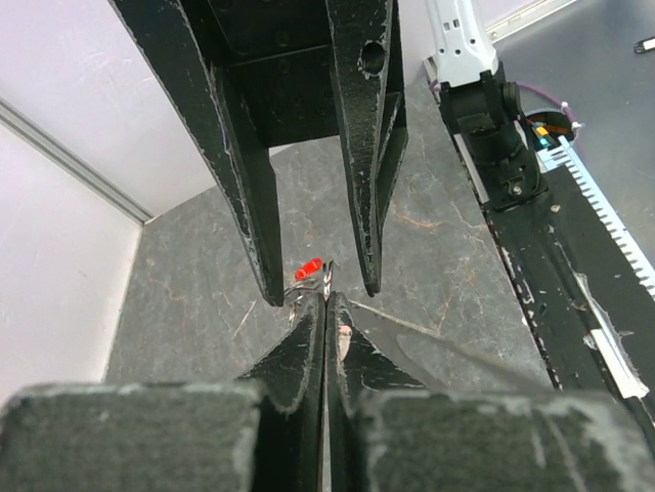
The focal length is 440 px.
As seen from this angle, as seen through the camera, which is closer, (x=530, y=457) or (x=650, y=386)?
(x=530, y=457)

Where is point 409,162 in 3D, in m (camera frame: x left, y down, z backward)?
(-0.131, -0.133, -0.704)

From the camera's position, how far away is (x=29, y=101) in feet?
2.745

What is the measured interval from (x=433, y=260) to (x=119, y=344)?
1.991ft

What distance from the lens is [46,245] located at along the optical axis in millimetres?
826

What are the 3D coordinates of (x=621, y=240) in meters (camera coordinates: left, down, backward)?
(-0.319, -0.006, -0.472)

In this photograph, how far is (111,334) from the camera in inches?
33.71

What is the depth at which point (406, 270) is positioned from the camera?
1.948 ft

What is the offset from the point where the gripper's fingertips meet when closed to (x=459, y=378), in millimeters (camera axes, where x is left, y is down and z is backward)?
(-144, 126, -332)

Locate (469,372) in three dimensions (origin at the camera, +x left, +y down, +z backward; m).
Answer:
(-0.155, 0.138, -0.479)

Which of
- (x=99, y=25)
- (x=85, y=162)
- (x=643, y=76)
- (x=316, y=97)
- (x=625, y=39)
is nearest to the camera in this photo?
(x=316, y=97)

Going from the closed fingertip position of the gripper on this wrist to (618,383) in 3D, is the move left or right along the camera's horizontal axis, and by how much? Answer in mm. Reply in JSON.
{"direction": "right", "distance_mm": 271}

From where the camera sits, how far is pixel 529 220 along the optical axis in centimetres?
54.0

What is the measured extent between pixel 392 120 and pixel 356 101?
0.121 feet

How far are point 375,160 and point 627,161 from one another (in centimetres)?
50.9

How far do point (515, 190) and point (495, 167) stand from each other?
0.154 ft

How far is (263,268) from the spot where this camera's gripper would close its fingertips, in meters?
0.028

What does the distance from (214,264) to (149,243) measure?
248 millimetres

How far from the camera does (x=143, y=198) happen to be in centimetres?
103.4

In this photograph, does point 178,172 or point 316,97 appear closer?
point 316,97

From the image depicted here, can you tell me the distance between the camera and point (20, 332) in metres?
0.725

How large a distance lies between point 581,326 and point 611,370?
1.98 inches

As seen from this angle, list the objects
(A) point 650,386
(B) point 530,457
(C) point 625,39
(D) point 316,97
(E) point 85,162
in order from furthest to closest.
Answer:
(E) point 85,162 → (C) point 625,39 → (A) point 650,386 → (D) point 316,97 → (B) point 530,457

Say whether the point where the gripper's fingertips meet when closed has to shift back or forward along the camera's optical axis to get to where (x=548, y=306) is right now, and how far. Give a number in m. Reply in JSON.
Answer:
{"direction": "forward", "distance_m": 0.325}

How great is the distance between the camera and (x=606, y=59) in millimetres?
617

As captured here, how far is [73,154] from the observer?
3.045 ft

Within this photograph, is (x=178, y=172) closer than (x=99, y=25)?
No
